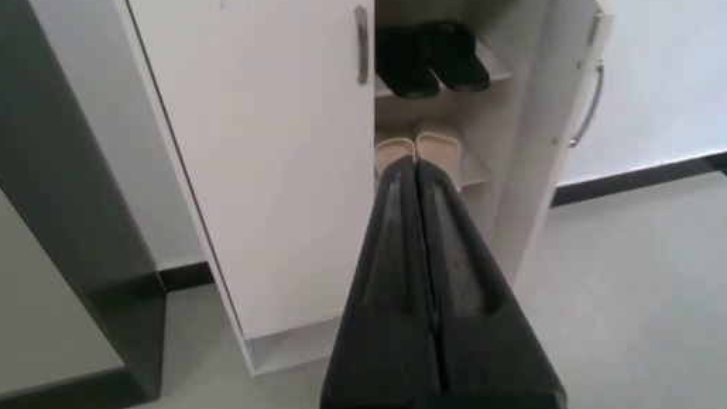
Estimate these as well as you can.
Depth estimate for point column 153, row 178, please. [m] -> 0.883 m
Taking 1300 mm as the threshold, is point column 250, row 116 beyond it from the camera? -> No
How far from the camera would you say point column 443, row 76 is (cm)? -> 66.1 cm
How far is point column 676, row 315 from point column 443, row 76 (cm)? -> 79.9 cm
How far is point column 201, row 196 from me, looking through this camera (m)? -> 0.602 m
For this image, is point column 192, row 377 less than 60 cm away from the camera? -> No
